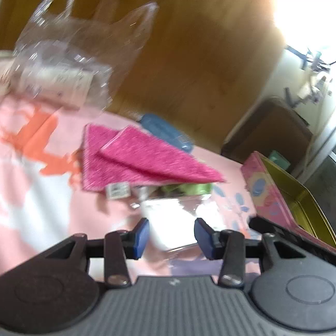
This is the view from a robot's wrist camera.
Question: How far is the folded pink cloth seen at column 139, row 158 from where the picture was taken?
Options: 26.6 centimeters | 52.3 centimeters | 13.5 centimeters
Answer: 26.6 centimeters

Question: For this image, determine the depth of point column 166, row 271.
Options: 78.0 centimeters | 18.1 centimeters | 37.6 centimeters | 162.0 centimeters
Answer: 18.1 centimeters

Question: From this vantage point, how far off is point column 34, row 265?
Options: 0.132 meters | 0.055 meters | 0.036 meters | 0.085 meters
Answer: 0.055 meters

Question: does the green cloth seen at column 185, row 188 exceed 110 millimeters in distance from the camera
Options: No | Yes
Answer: Yes

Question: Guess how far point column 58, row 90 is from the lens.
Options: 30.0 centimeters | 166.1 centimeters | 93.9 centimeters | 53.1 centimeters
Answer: 30.0 centimeters

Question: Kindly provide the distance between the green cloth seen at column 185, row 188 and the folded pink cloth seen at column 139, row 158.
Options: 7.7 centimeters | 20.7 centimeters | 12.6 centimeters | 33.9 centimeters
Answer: 7.7 centimeters

